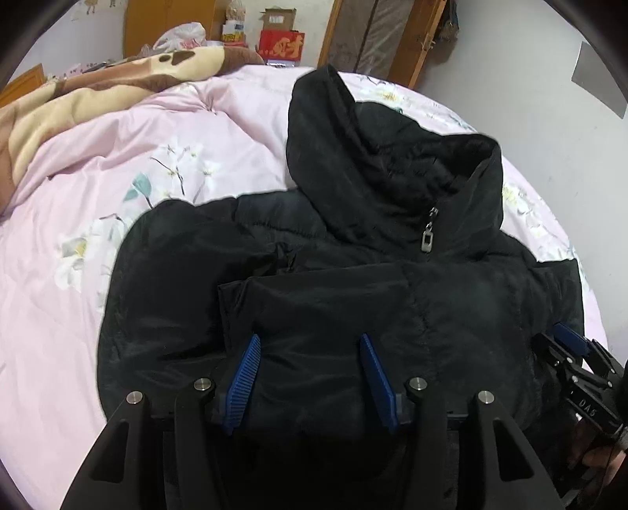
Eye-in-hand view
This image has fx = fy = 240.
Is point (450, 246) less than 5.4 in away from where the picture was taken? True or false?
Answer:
false
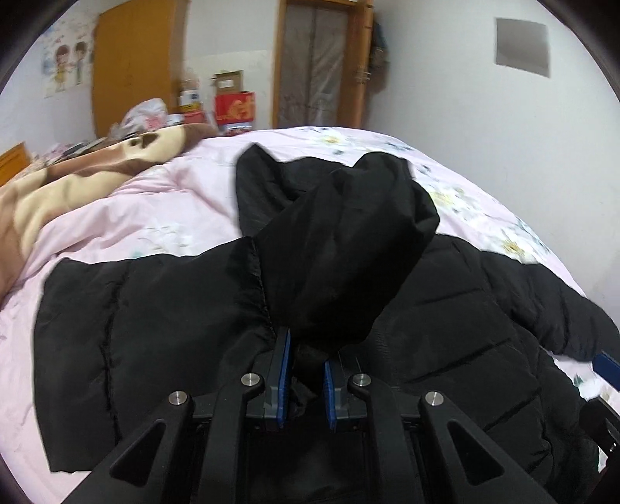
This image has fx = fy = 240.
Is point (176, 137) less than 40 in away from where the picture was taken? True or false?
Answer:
true
